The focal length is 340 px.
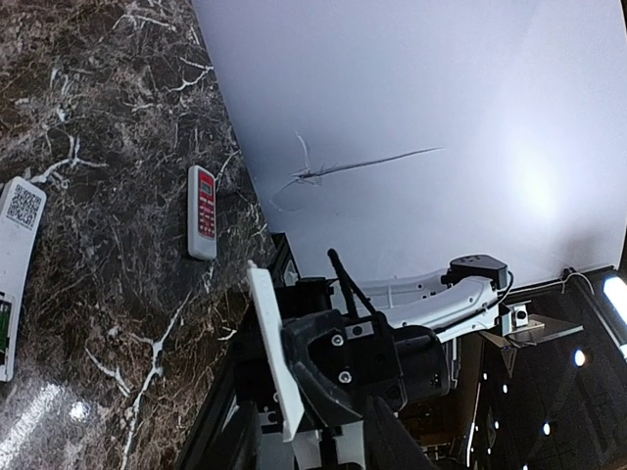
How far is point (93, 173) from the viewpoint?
0.29m

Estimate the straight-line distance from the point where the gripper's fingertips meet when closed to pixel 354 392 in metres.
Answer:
0.08

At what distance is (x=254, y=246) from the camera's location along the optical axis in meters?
0.64

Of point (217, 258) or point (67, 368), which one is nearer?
point (67, 368)

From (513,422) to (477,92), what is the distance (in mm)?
4736

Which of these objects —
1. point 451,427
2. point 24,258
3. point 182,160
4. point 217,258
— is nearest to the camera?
point 24,258

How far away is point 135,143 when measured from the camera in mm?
358

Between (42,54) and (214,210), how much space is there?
1.048 ft

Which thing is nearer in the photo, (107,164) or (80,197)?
(80,197)

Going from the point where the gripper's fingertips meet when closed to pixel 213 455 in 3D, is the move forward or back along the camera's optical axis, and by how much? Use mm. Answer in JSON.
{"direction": "back", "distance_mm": 30}

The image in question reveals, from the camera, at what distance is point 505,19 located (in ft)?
1.63

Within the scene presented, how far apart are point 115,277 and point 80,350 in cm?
8.5

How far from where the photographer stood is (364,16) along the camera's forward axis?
559mm

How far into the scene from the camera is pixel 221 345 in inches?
18.37

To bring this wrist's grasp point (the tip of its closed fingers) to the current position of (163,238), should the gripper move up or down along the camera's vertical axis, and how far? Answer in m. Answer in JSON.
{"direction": "up", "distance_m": 0.051}

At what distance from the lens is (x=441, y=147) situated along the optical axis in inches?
25.71

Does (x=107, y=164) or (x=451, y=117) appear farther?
(x=451, y=117)

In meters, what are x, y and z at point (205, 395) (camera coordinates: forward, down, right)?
(0.399, 0.210, -0.132)

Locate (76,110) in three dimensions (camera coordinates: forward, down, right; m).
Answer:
(0.270, -0.128, -0.232)

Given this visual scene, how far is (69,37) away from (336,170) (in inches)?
22.51

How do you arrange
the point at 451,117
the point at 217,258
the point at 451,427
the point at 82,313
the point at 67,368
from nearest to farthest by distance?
the point at 67,368, the point at 82,313, the point at 217,258, the point at 451,117, the point at 451,427

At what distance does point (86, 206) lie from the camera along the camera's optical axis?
27.9 centimetres

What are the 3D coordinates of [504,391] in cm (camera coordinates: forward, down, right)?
(374.3, 213.7, 274.0)

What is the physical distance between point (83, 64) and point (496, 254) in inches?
34.56

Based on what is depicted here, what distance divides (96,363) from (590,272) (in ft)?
3.55

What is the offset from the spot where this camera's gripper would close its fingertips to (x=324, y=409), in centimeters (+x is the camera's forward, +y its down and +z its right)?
(5.3, 2.9, 0.7)

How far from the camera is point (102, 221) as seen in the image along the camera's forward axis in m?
0.30
